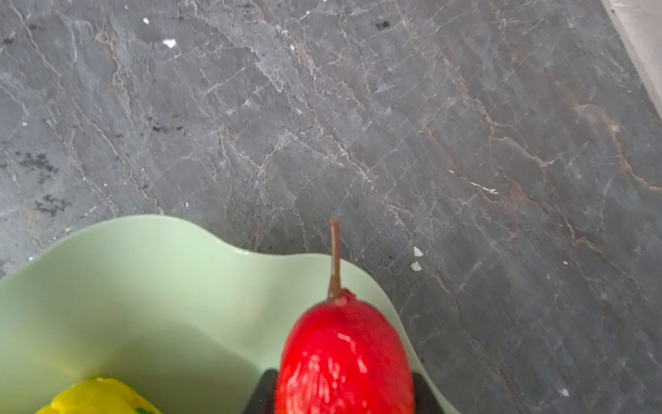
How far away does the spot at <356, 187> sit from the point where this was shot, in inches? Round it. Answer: It's 8 inches away.
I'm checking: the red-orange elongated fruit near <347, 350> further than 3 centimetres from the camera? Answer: Yes.
